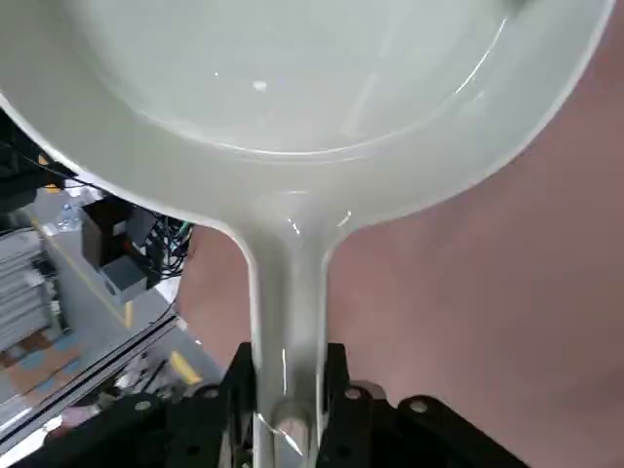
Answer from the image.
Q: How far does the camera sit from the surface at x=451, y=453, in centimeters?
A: 8.5cm
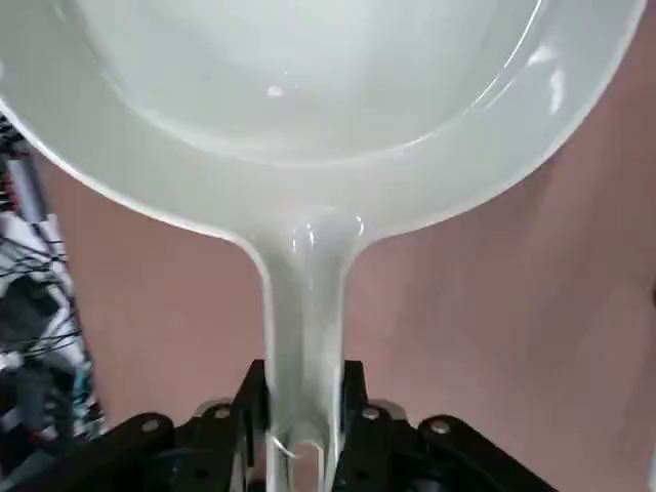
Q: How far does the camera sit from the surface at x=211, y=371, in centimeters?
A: 59.0cm
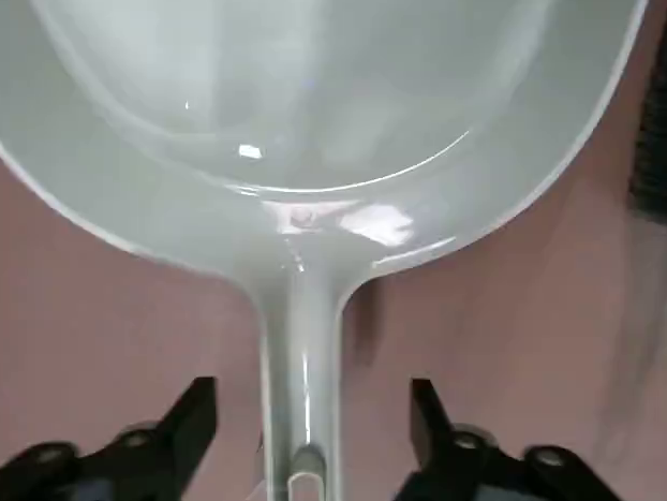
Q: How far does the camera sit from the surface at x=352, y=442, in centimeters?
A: 25.9cm
